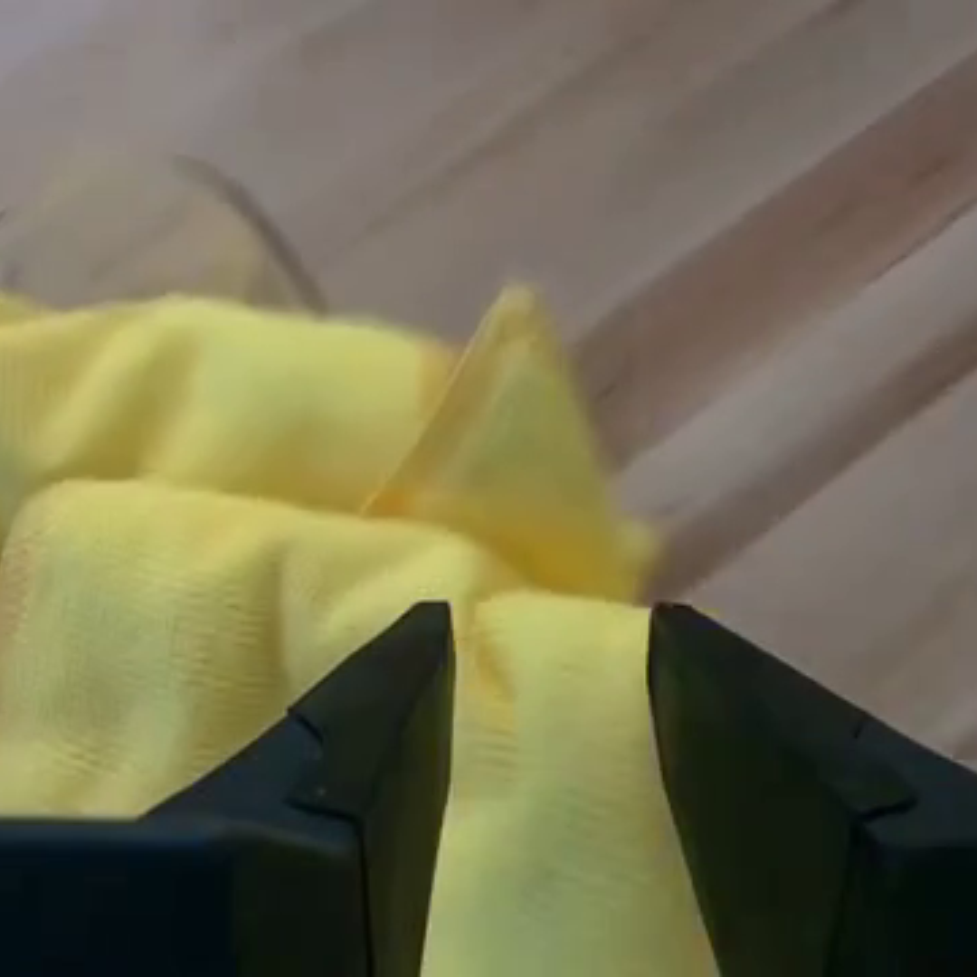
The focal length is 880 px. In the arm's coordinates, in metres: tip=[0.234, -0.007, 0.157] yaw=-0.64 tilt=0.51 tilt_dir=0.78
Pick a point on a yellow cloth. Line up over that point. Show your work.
Yellow cloth: pixel (223, 460)
Where the gripper would land: (471, 642)
Gap right in the image ≈ -0.059 m
Gap up in the image ≈ 0.039 m
Image right, in the arm's axes = (cos(yaw), sin(yaw)) = (cos(-0.64), sin(-0.64)) = (0.802, -0.597)
Image up, in the arm's axes = (-sin(yaw), cos(yaw)) = (0.597, 0.802)
Move = gap right × image right + gap up × image up = -0.059 × (0.802, -0.597) + 0.039 × (0.597, 0.802) = (-0.024, 0.067) m
Goal = tip + move = (0.234, -0.007) + (-0.024, 0.067) = (0.210, 0.060) m
Length of the move = √((-0.024)² + 0.067²) = 0.071 m
Lined up before moving (within 0.02 m)? 0.071 ≥ 0.02, so no
